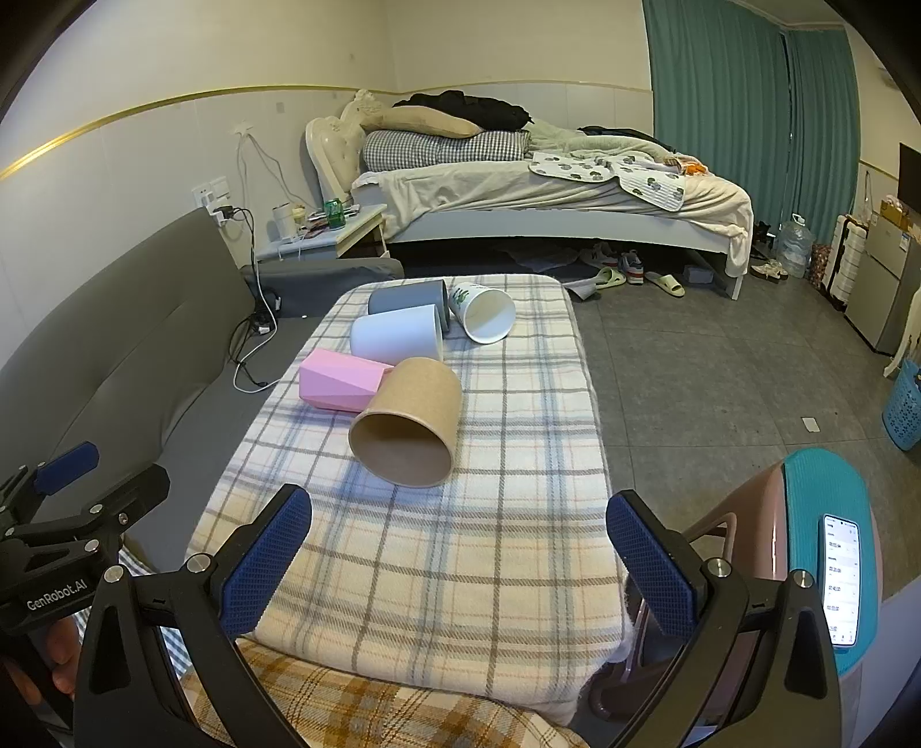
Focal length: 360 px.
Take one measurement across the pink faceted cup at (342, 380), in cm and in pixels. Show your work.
Physical size ≈ 6.1 cm
Opposite edges: (336, 410), (348, 354)
Size in pixels = √((348 − 336)² + (410 − 354)²) = 57 px
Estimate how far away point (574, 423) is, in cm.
33.4
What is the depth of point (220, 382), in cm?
80.1
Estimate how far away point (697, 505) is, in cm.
72.0
